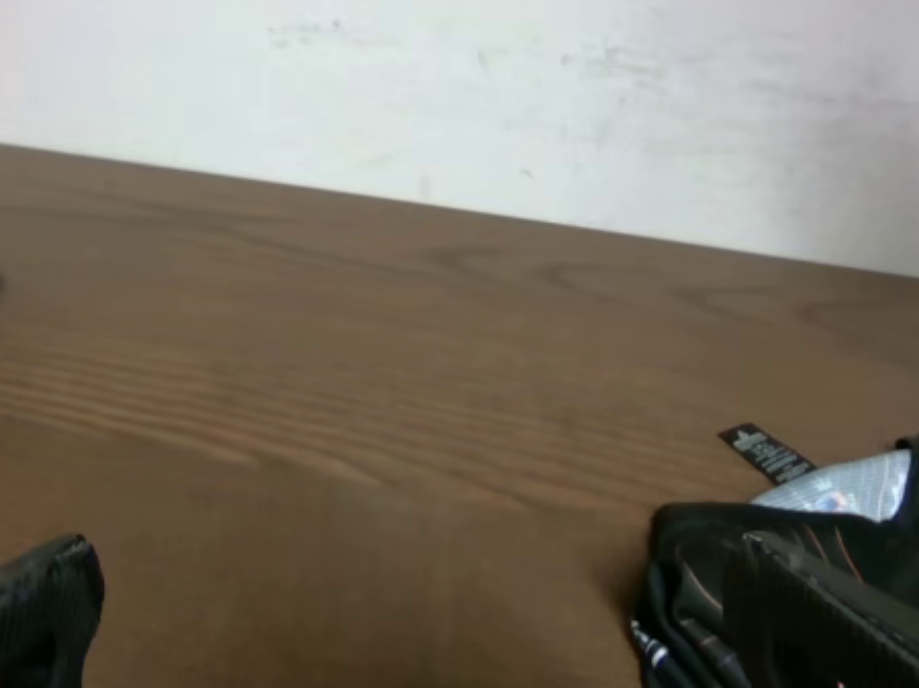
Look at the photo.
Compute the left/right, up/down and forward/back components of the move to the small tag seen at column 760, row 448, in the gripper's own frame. 197 mm to the right / 152 mm down / 241 mm forward
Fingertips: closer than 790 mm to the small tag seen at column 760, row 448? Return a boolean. True
